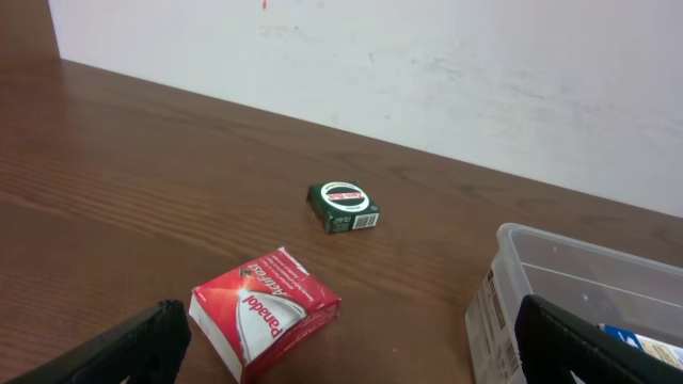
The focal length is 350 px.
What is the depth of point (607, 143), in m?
0.57
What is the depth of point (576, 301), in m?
0.30
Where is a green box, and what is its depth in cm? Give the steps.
Location: (345, 208)
Edge pixels: (313, 210), (372, 201)
Size in the image = √((372 − 313)² + (210 − 201)²) = 60 px
Physical size ≈ 6.8 cm
Depth = focal length × physical size ÷ size in the image = 350 × 6.8 ÷ 60 = 39.7 cm
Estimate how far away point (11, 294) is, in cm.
24.4
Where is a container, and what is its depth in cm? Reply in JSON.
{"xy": [617, 288], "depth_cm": 29.4}
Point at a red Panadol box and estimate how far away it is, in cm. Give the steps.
Location: (264, 304)
Edge pixels: (211, 342), (308, 273)
Size in the image = √((308 − 211)² + (342 − 273)²) = 119 px
Physical size ≈ 8.2 cm
Depth = focal length × physical size ÷ size in the image = 350 × 8.2 ÷ 119 = 24.1 cm
